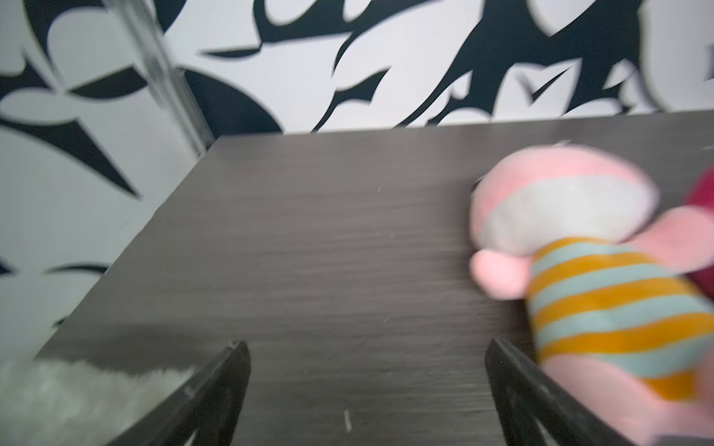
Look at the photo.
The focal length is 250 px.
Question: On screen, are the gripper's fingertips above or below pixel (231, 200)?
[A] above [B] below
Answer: [B] below

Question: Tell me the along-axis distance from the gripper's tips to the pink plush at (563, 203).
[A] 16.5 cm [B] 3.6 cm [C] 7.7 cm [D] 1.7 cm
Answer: [C] 7.7 cm

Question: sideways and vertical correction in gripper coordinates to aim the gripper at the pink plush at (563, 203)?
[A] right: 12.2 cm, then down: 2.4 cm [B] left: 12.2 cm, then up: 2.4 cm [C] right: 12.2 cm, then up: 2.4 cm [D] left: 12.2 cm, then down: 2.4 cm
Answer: [C] right: 12.2 cm, then up: 2.4 cm

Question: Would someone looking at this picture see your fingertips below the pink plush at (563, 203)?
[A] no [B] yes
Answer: [B] yes

